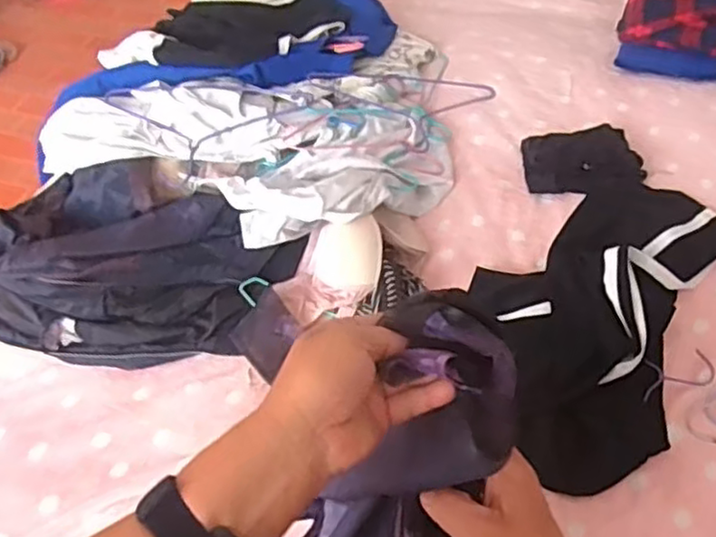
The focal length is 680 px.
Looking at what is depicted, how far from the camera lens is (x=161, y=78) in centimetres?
125.6

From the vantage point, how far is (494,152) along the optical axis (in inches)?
49.33

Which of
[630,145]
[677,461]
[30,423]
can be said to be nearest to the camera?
[677,461]

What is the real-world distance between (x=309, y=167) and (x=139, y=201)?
28.2cm

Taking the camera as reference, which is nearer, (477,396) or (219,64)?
(477,396)

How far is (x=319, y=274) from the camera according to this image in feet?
3.476

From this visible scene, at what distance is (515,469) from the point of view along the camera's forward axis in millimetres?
402

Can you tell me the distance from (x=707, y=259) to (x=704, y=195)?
0.144m

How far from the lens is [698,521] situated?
784 millimetres

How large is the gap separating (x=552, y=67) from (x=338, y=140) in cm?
52.7

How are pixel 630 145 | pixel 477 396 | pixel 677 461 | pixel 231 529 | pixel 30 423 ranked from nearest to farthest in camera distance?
1. pixel 231 529
2. pixel 477 396
3. pixel 677 461
4. pixel 30 423
5. pixel 630 145

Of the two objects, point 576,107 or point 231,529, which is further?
point 576,107

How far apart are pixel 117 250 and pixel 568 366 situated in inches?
27.53

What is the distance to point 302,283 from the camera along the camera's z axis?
1.091 meters

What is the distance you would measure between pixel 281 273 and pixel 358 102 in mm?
383

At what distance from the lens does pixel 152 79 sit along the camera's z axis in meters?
1.273

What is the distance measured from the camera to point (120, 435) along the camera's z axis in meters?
0.981

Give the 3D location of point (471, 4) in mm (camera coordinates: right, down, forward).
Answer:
(280, -645, 1671)

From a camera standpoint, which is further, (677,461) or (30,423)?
(30,423)

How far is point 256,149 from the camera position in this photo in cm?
119.7

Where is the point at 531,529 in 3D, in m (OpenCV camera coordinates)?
(0.101, 0.152, 0.383)

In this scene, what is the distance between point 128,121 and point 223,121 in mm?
183

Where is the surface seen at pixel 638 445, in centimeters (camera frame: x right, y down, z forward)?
(36.0, 22.6, 83.9)
